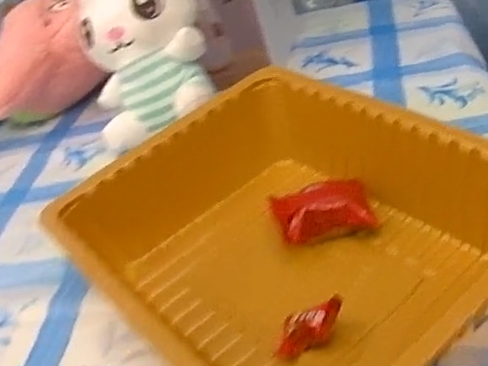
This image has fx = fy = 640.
Figure out the length of the large red packet located at (323, 215).
6.2 centimetres

the depth at the white bunny toy located at (144, 34)?
52.8 centimetres

Quick one: depth of the large red packet located at (323, 215)?
40.5 centimetres

2.1 centimetres wide hole, the large red packet located at (323, 215) pass or not
Answer yes or no.
No

I'd like the distance from the camera to the small red candy located at (307, 327).
34.7 centimetres

